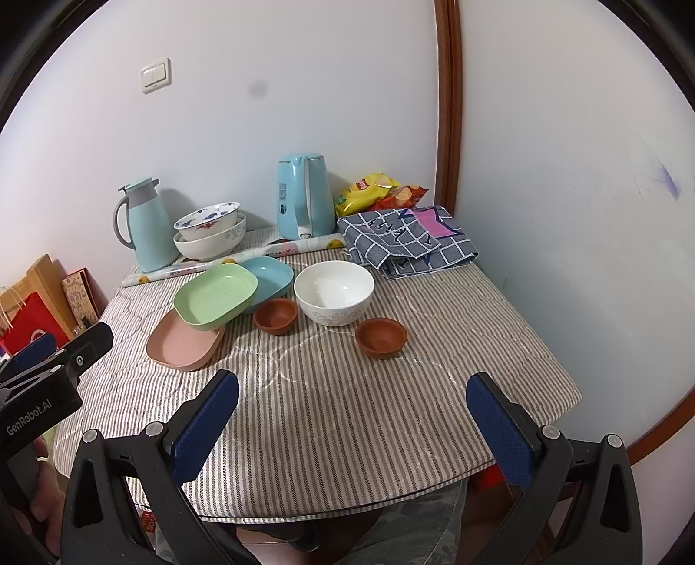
The green square plate near (216, 294) is less than 23 cm from camera, true?
Answer:
No.
How far from the pink plate near (183, 342) is the white bowl near (333, 292), in cm? Use a full sentence.
Answer:
A straight line from the white bowl near (333, 292) to the pink plate near (183, 342) would be 27.6 cm long.
The white bowl near (333, 292) — depth, in cm? Use a full sentence.
Answer:
Looking through the camera, the white bowl near (333, 292) is about 45.2 cm away.
what depth is the blue plate near (272, 278) at
(in cm) Use a full sentence.
Answer:
Relative to the camera, the blue plate near (272, 278) sits at a depth of 50.8 cm.
Between the green square plate near (216, 294) and the blue plate near (272, 278), how far is it, in cm? Use a full sentence.
Answer:
The blue plate near (272, 278) and the green square plate near (216, 294) sit about 11.7 cm from each other.
Tell me how far it is between the point at (409, 431) and the point at (308, 506). (in cm) Use a full sentence.
Answer:
In the real scene, the point at (409, 431) and the point at (308, 506) are separated by 14.4 cm, point to point.
Distance of the pink plate near (183, 342) from the lens, in cm? Use a full sentence.
Answer:
Seen from the camera, the pink plate near (183, 342) lies at a depth of 38.0 cm.
Give the depth of the point at (452, 143) relative to the camera. (in cm) Use a full sentence.
Answer:
The point at (452, 143) lies at roughly 65.4 cm from the camera.
